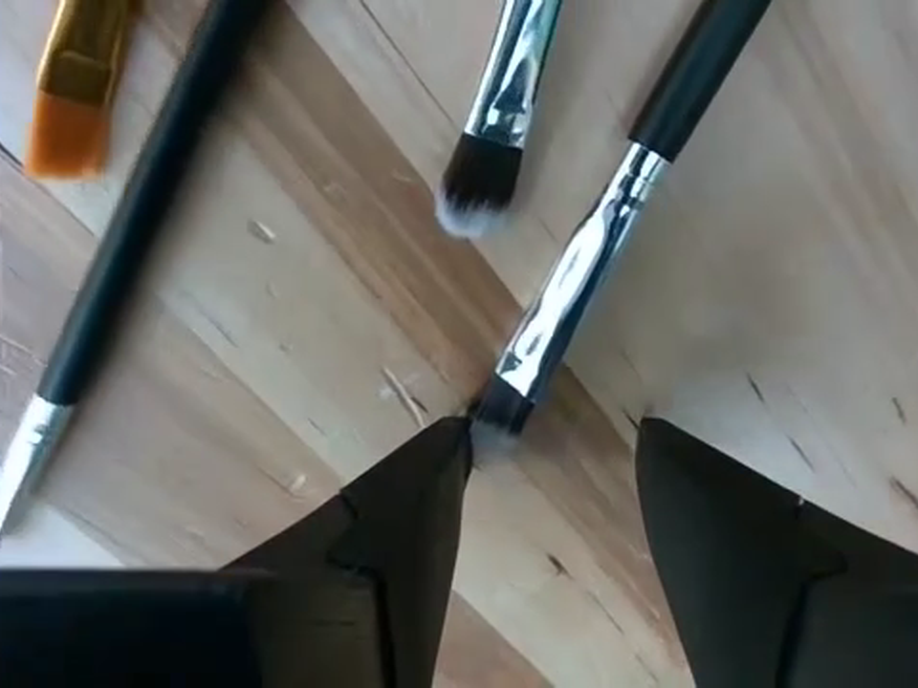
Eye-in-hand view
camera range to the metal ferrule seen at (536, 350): 0.095 m
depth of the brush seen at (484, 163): 0.084 m
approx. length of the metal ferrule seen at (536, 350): 0.040 m
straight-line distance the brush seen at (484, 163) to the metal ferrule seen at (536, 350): 0.029 m
